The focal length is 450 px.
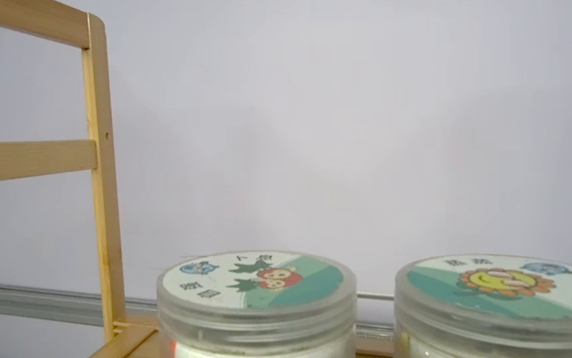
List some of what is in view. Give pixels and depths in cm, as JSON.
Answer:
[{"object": "lid", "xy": [254, 278], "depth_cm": 18.1}]

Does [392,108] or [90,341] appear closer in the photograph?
[392,108]

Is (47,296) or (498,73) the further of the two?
(47,296)

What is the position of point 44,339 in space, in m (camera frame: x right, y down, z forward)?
(-0.355, 0.219, 0.607)

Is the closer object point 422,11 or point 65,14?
point 65,14

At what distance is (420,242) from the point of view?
1.561 feet

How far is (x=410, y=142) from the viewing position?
1.545 feet

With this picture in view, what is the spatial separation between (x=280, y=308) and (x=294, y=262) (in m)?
0.052

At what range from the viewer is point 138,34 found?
0.527m

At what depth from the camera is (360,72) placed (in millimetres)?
476

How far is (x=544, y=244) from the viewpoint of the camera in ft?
1.481

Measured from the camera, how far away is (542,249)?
1.484 feet

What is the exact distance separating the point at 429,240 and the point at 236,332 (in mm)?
365

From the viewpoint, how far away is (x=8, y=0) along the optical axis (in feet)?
0.815

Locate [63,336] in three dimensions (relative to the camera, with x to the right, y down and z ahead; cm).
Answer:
(-32.0, 21.0, 59.8)

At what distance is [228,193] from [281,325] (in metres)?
0.377

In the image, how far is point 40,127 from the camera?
57.2cm

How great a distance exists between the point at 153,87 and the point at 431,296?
44.5 cm
